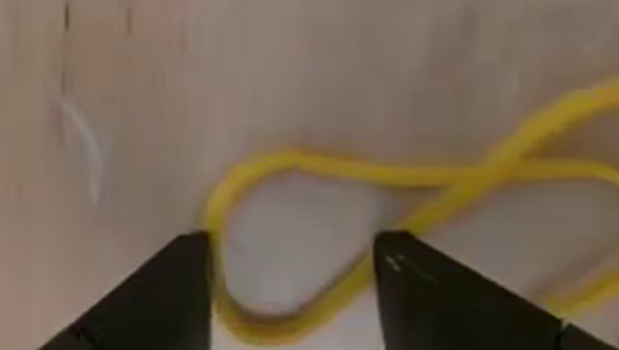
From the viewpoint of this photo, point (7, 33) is 8.4 cm away.
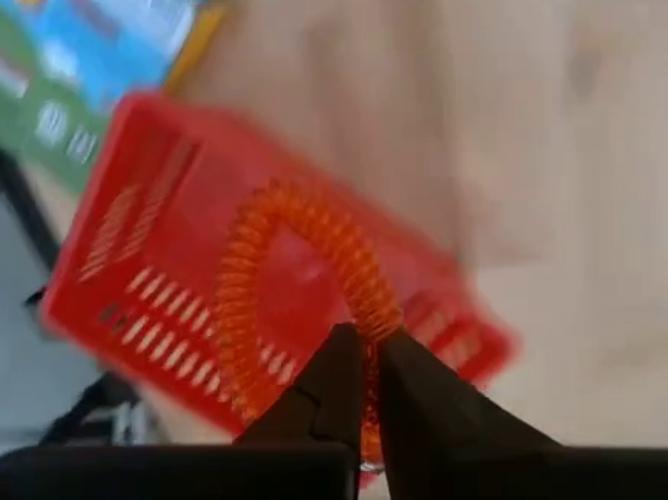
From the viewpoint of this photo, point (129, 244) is 21.6 cm away.
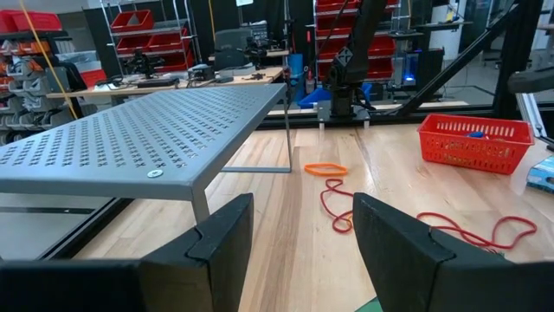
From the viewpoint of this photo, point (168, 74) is 231.0 cm away.
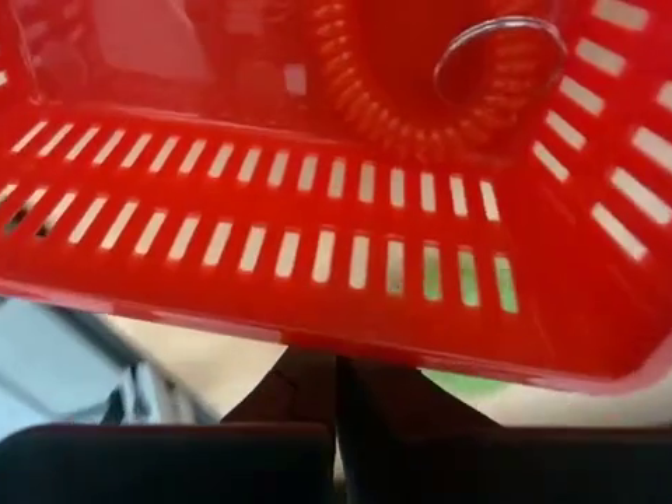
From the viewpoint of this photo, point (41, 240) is 8.8 cm away.
